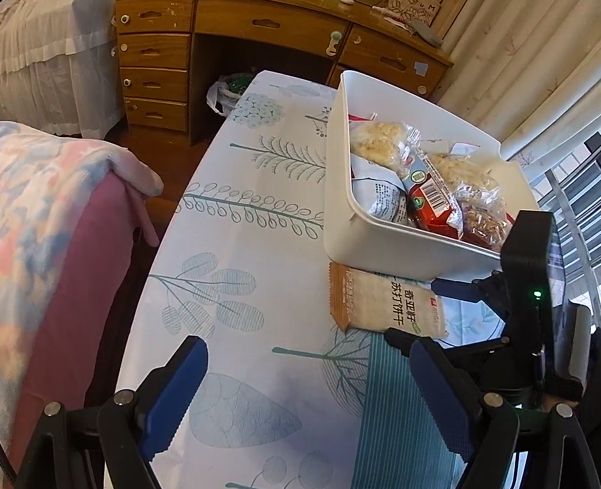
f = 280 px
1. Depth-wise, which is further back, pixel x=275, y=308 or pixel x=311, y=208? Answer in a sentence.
Of pixel x=275, y=308 and pixel x=311, y=208, the one with the larger depth is pixel x=311, y=208.
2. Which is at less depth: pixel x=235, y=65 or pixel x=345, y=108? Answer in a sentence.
Between pixel x=235, y=65 and pixel x=345, y=108, the one more in the foreground is pixel x=345, y=108.
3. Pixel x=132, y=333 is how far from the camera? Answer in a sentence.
In camera coordinates, pixel x=132, y=333 has a depth of 19.1 centimeters.
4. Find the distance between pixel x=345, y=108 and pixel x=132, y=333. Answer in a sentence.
Taking depth into account, pixel x=345, y=108 and pixel x=132, y=333 are 28.1 centimeters apart.
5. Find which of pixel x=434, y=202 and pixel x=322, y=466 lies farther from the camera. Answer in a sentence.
Given pixel x=434, y=202 and pixel x=322, y=466, the farther one from the lens is pixel x=434, y=202.
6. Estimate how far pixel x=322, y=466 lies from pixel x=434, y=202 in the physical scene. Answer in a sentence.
The distance of pixel x=434, y=202 from pixel x=322, y=466 is about 25.1 centimeters.
